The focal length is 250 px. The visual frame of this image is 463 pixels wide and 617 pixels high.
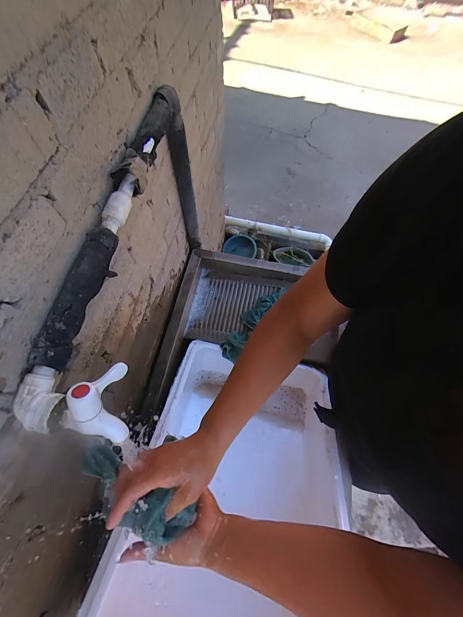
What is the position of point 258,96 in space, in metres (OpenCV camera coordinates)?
(0.196, -1.573, 1.889)

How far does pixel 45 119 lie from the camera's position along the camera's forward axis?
25.1 cm

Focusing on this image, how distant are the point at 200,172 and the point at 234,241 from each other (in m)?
0.626

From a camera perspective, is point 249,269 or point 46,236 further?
point 249,269

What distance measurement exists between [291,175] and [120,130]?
5.220 feet

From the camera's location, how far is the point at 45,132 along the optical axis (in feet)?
0.830

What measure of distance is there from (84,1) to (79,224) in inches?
9.09

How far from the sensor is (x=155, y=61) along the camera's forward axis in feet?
1.404

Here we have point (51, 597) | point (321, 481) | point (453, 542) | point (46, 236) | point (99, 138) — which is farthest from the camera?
point (321, 481)

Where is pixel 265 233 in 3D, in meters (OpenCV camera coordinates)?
(0.201, -0.441, 1.500)

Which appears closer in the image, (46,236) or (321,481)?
(46,236)

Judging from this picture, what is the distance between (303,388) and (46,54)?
818 mm

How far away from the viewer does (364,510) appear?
3.585 feet

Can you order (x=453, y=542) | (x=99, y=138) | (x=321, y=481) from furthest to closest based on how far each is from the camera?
(x=321, y=481) → (x=99, y=138) → (x=453, y=542)

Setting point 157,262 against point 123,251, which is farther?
point 157,262

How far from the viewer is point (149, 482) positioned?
296mm

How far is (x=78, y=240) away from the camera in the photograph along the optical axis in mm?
323

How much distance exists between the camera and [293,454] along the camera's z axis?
71.1 cm

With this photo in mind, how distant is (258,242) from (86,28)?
1292 mm

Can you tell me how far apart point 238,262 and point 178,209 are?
24.6 cm

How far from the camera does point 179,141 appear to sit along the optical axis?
0.522 m

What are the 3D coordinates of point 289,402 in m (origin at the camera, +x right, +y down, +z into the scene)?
(0.175, 0.283, 0.770)

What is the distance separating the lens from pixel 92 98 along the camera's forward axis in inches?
11.93
